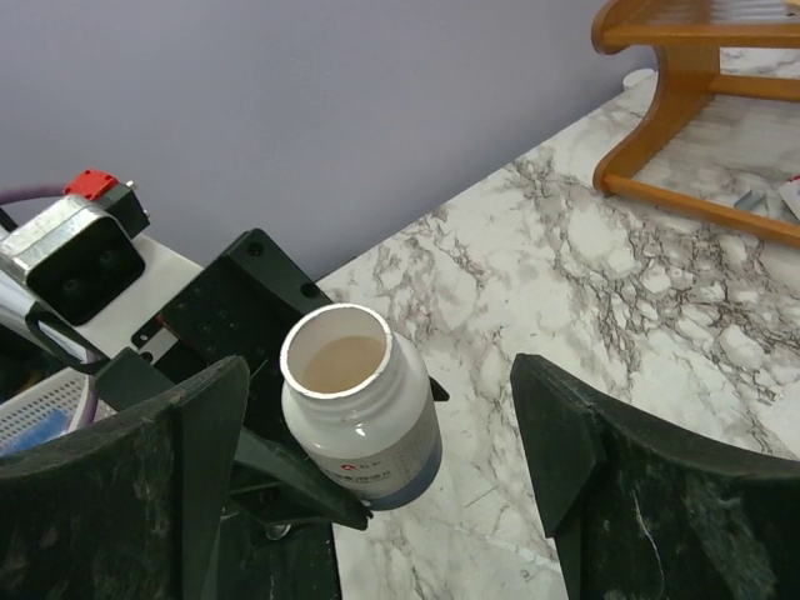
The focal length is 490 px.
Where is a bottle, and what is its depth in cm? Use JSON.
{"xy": [356, 396], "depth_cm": 14.3}
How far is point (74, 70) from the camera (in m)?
0.51
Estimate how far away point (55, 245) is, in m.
0.19
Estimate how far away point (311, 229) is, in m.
0.70
